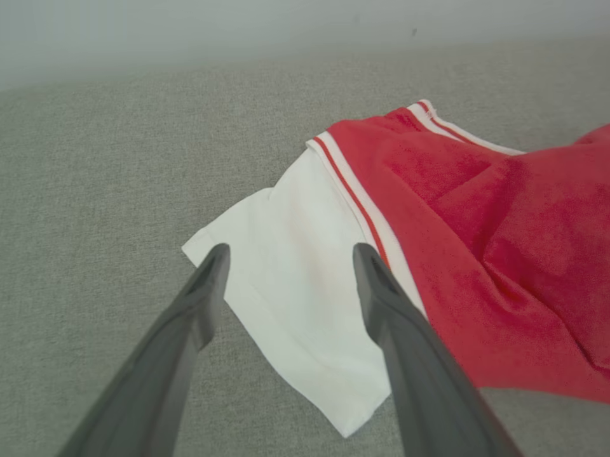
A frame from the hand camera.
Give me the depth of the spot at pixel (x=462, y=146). 19.5 cm
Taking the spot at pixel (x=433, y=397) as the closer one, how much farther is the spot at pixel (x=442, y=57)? 19.2 cm
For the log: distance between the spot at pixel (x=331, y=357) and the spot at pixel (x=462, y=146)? 14.9 cm
